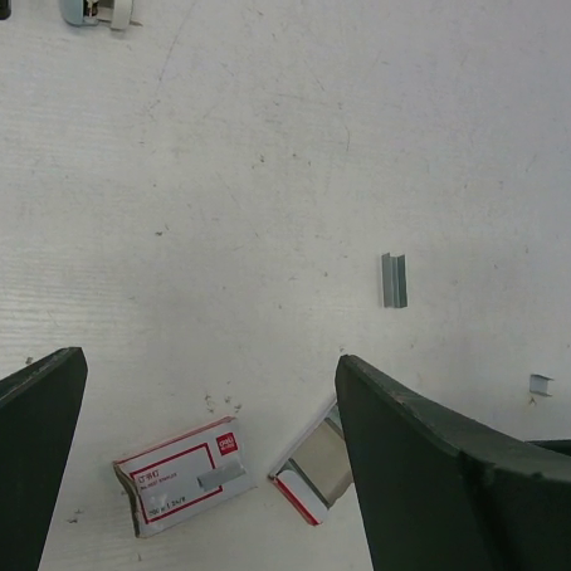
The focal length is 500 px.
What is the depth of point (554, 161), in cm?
40.8
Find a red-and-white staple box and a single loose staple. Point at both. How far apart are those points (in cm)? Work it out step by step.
Red-and-white staple box: at (184, 492), depth ≈ 25.0 cm
Single loose staple: at (541, 384), depth ≈ 36.2 cm
Difference in the image plane ≈ 25.7 cm
Depth difference = 36.2 − 25.0 = 11.2 cm
Straight-line distance = √(difference in the image plane² + depth difference²) = √(25.7² + 11.2²) = 28.0 cm
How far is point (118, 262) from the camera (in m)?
0.269
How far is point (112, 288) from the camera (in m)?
0.266
